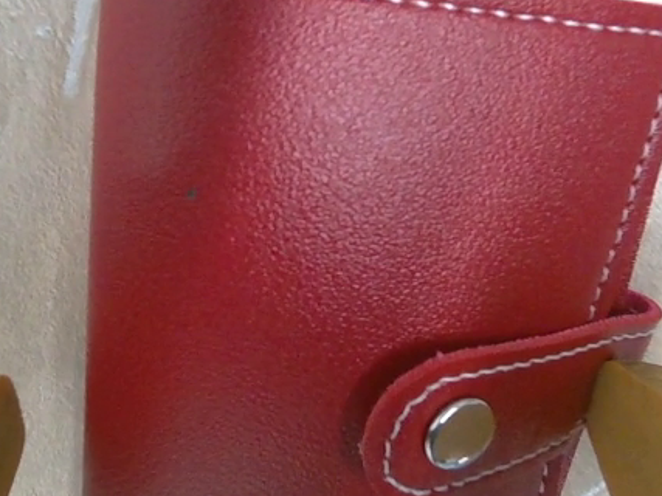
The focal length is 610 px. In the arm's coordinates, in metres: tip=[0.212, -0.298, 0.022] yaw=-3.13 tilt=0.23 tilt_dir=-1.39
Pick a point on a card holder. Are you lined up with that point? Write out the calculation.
Card holder: pixel (377, 222)
Where the gripper would land: (298, 391)
Error right in the picture ≈ 0.010 m
Error up in the picture ≈ 0.033 m
Picture right, in the arm's axes = (cos(yaw), sin(yaw)) = (cos(-3.13), sin(-3.13)) = (-1.000, -0.012)
Picture up, in the arm's axes = (-sin(yaw), cos(yaw)) = (0.012, -1.000)
Move = error right × picture right + error up × picture up = 0.010 × (-1.000, -0.012) + 0.033 × (0.012, -1.000) = (-0.010, -0.033) m
Goal = tip + move = (0.212, -0.298) + (-0.010, -0.033) = (0.202, -0.331) m
Length of the move = √((-0.010)² + (-0.033)²) = 0.034 m
Lined up (within 0.02 m)? 0.034 ≥ 0.02, so no
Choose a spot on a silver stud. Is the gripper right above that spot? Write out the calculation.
Silver stud: pixel (459, 431)
Where the gripper would land: (298, 391)
Error right in the picture ≈ 0.021 m
Error up in the picture ≈ 0.006 m, after correcting for the viewing angle (in raw pixels, the point is below the landing spot)
Picture right, in the arm's axes = (cos(yaw), sin(yaw)) = (cos(-3.13), sin(-3.13)) = (-1.000, -0.012)
Picture up, in the arm's axes = (-sin(yaw), cos(yaw)) = (0.012, -1.000)
Move = error right × picture right + error up × picture up = 0.021 × (-1.000, -0.012) + 0.006 × (0.012, -1.000) = (-0.021, -0.006) m
Goal = tip + move = (0.212, -0.298) + (-0.021, -0.006) = (0.191, -0.304) m
Length of the move = √((-0.021)² + (-0.006)²) = 0.022 m
Lined up (within 0.02 m)? 0.022 ≥ 0.02, so no
